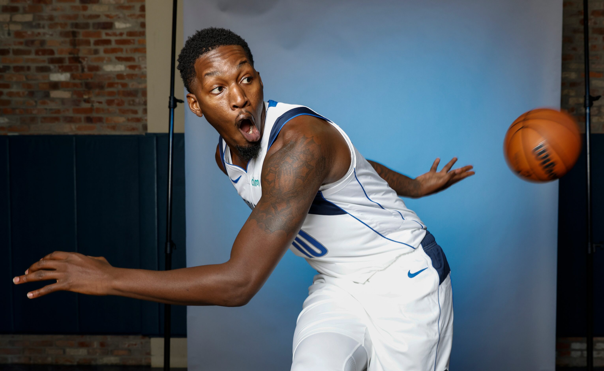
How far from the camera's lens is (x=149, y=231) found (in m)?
3.43

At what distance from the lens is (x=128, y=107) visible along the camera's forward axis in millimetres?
3504

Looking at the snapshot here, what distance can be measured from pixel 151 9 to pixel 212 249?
194cm

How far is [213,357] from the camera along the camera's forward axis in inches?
118

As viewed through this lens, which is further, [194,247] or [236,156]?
[194,247]

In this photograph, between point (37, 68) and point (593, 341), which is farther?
point (37, 68)

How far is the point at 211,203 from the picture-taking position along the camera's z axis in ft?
9.74

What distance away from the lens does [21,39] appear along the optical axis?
3.54 meters

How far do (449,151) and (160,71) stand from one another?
2261mm

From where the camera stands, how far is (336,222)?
158 centimetres

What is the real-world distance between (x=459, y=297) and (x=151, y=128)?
2599 millimetres

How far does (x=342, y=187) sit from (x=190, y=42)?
774mm

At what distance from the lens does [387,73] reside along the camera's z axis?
294 centimetres

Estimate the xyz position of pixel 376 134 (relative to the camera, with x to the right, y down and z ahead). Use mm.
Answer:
(506, -343, 2945)

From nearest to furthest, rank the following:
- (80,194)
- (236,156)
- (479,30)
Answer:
(236,156) < (479,30) < (80,194)

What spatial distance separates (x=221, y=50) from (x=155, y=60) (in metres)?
2.12

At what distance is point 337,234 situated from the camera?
1.61 m

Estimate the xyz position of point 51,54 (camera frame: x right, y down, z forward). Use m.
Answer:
(-2.04, -1.07, 3.54)

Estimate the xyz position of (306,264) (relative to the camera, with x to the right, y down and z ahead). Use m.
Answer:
(0.03, 0.55, 3.05)

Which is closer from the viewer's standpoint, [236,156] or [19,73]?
[236,156]

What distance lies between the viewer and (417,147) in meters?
2.94

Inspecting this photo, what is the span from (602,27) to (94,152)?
4.09 metres

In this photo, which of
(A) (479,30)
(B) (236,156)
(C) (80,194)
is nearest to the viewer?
(B) (236,156)
